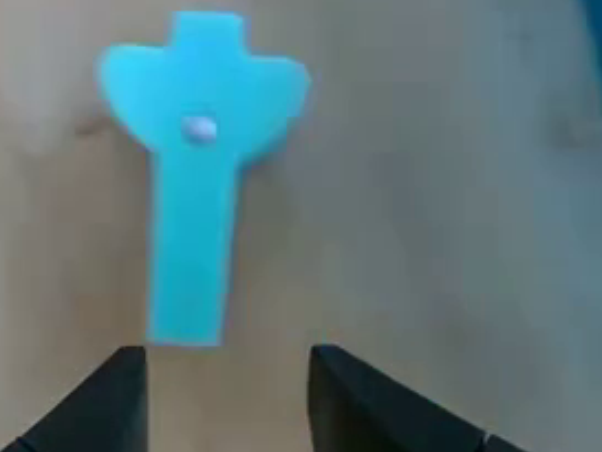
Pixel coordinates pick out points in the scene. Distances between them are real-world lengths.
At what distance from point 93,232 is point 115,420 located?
2.47 inches

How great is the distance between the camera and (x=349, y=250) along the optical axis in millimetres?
142

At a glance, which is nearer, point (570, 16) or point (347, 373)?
point (347, 373)

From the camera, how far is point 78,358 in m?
0.132

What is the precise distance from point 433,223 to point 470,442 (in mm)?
70

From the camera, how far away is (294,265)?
0.460ft

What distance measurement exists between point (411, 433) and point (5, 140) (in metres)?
0.094

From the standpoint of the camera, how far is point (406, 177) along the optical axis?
14.5 centimetres

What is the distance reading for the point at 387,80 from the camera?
0.146 m

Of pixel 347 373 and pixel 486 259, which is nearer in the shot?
pixel 347 373

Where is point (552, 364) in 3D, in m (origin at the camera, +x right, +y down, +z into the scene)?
(0.048, 0.027, 0.147)

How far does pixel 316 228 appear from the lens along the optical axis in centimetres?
14.2

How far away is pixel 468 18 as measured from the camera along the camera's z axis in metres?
0.150

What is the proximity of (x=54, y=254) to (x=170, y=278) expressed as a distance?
31mm

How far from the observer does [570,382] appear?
0.148m

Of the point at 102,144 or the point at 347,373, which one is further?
the point at 102,144

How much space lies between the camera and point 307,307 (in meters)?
0.140

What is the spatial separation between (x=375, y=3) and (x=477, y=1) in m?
0.020

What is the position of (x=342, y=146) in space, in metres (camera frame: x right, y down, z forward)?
(0.007, -0.015, 0.144)

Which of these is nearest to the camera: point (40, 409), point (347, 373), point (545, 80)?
point (347, 373)

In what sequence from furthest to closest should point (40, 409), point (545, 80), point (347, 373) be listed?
1. point (545, 80)
2. point (40, 409)
3. point (347, 373)

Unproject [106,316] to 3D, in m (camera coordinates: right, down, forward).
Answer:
(-0.037, 0.017, 0.133)

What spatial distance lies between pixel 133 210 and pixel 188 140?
0.089 feet
